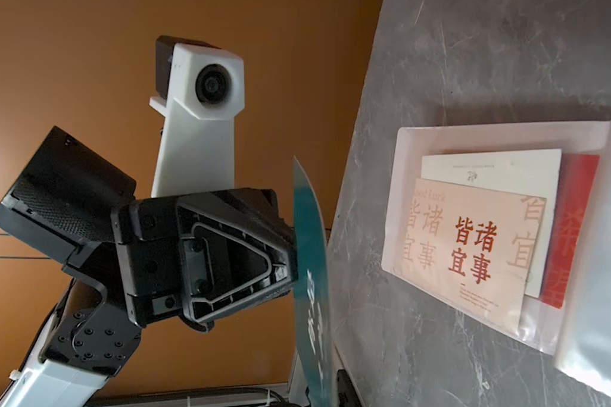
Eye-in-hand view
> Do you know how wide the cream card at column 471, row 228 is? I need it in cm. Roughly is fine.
10 centimeters
